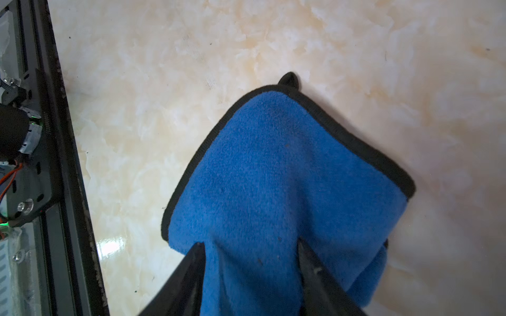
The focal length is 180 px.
The sideways correction needed to align the end effector with the blue cloth at [287, 191] is 2.2 centimeters right.
Counting only the direction the gripper points, the blue cloth at [287, 191] is ahead of the jaw tips by 1.6 centimeters.
